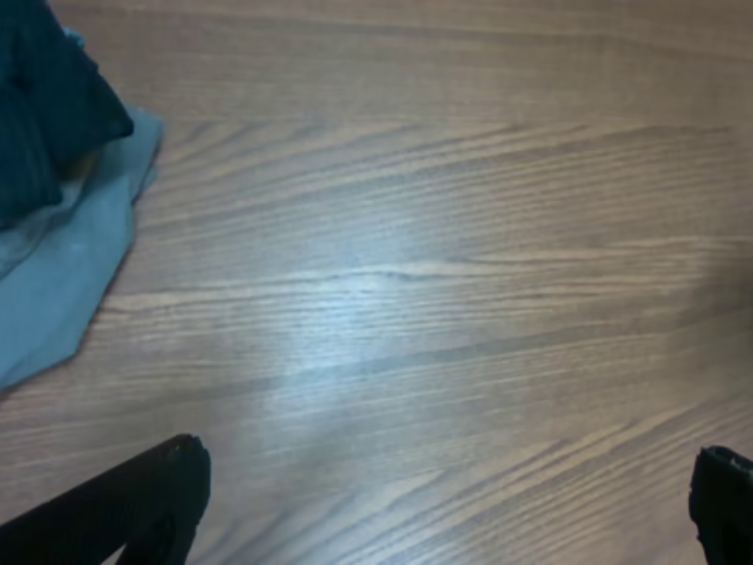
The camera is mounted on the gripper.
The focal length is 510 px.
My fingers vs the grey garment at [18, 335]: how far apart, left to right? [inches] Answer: 9.2 left
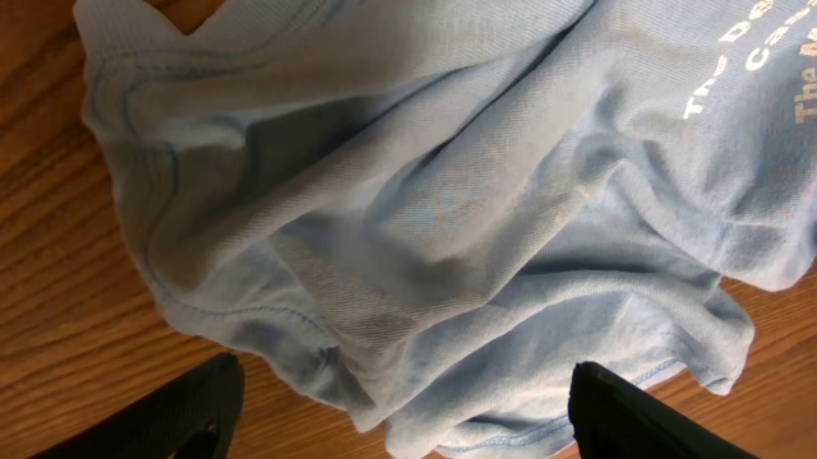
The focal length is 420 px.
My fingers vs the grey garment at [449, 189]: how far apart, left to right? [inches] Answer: 0.6 right
